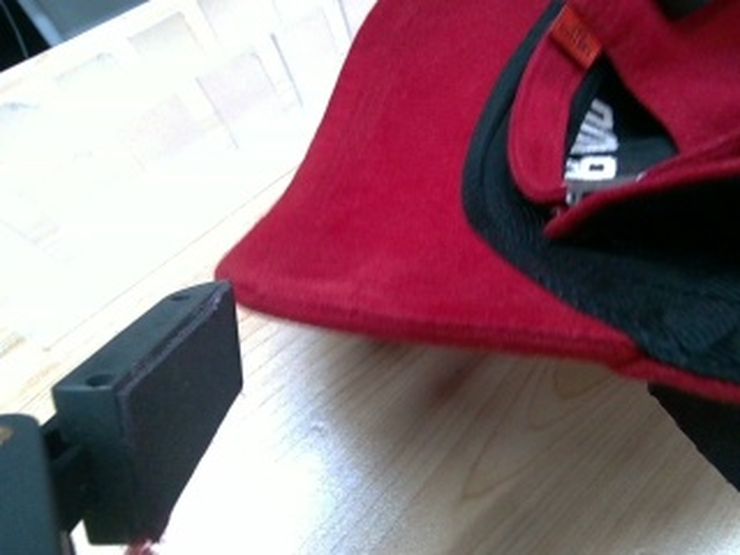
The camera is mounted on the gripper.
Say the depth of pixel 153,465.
approximately 0.069 m

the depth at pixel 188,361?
approximately 0.077 m

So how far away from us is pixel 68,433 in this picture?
approximately 0.063 m

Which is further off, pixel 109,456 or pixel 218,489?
pixel 218,489

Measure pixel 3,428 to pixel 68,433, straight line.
approximately 0.007 m

